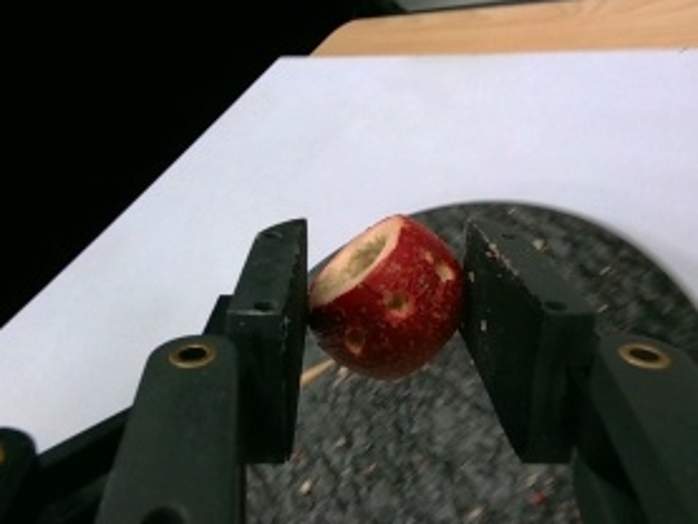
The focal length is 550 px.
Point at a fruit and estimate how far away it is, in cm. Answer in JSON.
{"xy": [386, 285], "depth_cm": 8.6}
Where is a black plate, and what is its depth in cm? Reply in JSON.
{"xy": [406, 457], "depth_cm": 21.5}
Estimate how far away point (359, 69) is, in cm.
49.6
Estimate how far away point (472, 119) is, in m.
0.36
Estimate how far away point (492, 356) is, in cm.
8.2
